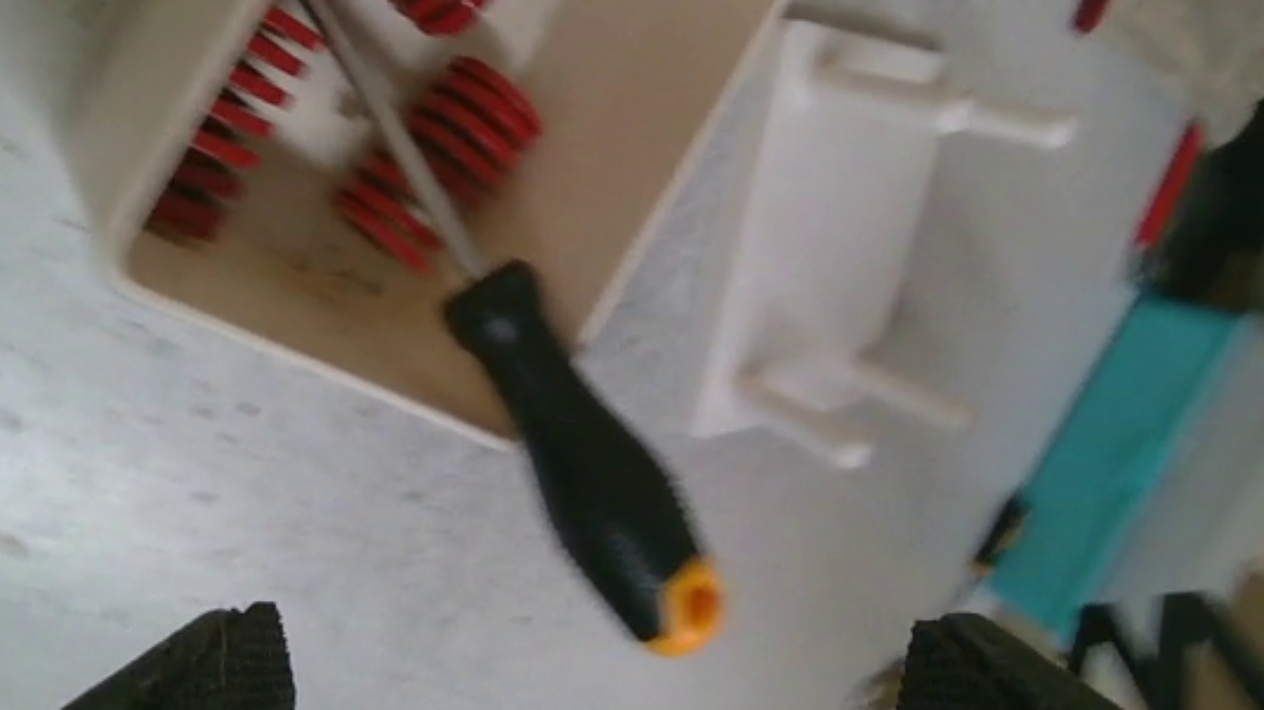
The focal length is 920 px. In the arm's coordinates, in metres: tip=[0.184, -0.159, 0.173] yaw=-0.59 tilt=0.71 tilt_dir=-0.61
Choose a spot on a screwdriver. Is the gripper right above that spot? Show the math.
Screwdriver: at (619, 517)
Where the gripper would land: (243, 343)
Gap right in the image ≈ 0.058 m
Gap up in the image ≈ -0.047 m
Image right, in the arm's axes = (cos(yaw), sin(yaw)) = (cos(-0.59), sin(-0.59)) = (0.831, -0.556)
Image up, in the arm's axes = (-sin(yaw), cos(yaw)) = (0.556, 0.831)
Move = gap right · image right + gap up · image up = 0.058 · (0.831, -0.556) + (-0.047) · (0.556, 0.831) = (0.022, -0.071) m
Target = tip + move = (0.184, -0.159) + (0.022, -0.071) = (0.206, -0.230) m
Length of the move = √(0.022² + (-0.071)²) = 0.074 m
Lined up (within 0.02 m)? 0.074 ≥ 0.02, so no
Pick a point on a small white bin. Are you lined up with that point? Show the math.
Small white bin: at (635, 5)
Where the gripper would land: (243, 343)
Gap right in the image ≈ 0.134 m
Gap up in the image ≈ 0.044 m
Image right, in the arm's axes = (cos(yaw), sin(yaw)) = (cos(-0.59), sin(-0.59)) = (0.831, -0.556)
Image up, in the arm's axes = (-sin(yaw), cos(yaw)) = (0.556, 0.831)
Move = gap right · image right + gap up · image up = 0.134 · (0.831, -0.556) + 0.044 · (0.556, 0.831) = (0.136, -0.038) m
Target = tip + move = (0.184, -0.159) + (0.136, -0.038) = (0.320, -0.197) m
Length of the move = √(0.136² + (-0.038)²) = 0.141 m
Lined up (within 0.02 m)? 0.141 ≥ 0.02, so no
